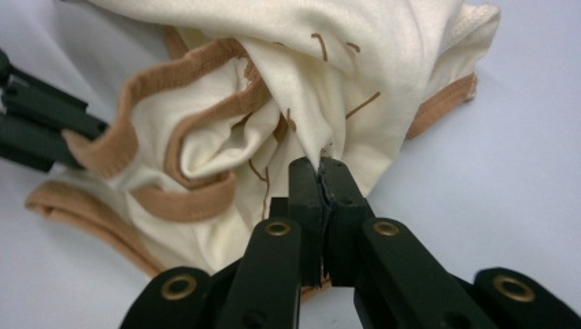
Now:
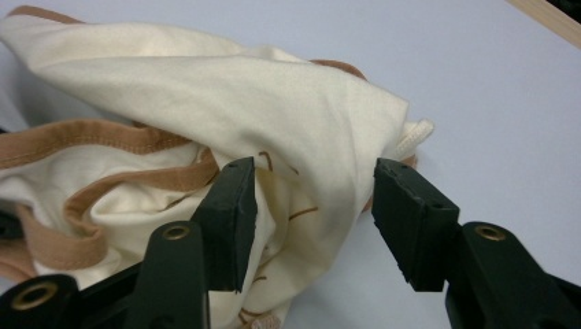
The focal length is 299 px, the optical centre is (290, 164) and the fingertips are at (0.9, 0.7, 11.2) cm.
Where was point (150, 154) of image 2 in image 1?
[194, 82]
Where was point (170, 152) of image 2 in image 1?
[212, 77]
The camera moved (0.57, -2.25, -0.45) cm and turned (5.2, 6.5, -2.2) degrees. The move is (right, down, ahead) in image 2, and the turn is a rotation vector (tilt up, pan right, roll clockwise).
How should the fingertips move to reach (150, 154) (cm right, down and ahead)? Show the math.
Match in image 1: (194, 82)
Lens distortion: small
Without the rotation = (194, 82) rotated by (-5.2, -6.5, 2.2) degrees = (160, 103)
Disparity in y = 103 - 154 = -51 px
Pixels from centre = 103 - 164 = -61 px
Depth = (focal length * move down - pixels from centre * move ahead) / disparity = (299 * (-2.25) - (-61) * (-0.45)) / (-51) = (-672.75 - 27.45) / (-51) = -700.2 / (-51) = 13.7 cm
Right of the camera = (x - centre x) * depth / focal length = (150 - 290) * 13.7 / 299 = -6.4 cm
Down from the camera = (y - centre y) * depth / focal length = (154 - 164) * 13.7 / 299 = -0.5 cm
From the fingertips = (right, down, depth) - fingertips = (-6.4, -0.5, 13.7) - (0.9, 0.7, 11.2) = (-7.3, -1.2, 2.5) cm
Between the fingers? no
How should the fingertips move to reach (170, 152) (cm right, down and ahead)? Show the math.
Match in image 1: (212, 77)
Lens distortion: small
Without the rotation = (212, 77) rotated by (-5.2, -6.5, 2.2) degrees = (180, 100)
Disparity in y = 100 - 152 = -52 px
Pixels from centre = 100 - 164 = -64 px
Depth = (focal length * move down - pixels from centre * move ahead) / disparity = (299 * (-2.25) - (-64) * (-0.45)) / (-52) = (-672.75 - 28.8) / (-52) = -701.55 / (-52) = 13.5 cm
Right of the camera = (x - centre x) * depth / focal length = (170 - 290) * 13.5 / 299 = -5.4 cm
Down from the camera = (y - centre y) * depth / focal length = (152 - 164) * 13.5 / 299 = -0.5 cm
From the fingertips = (right, down, depth) - fingertips = (-5.4, -0.5, 13.5) - (0.9, 0.7, 11.2) = (-6.3, -1.2, 2.3) cm
Between the fingers? no
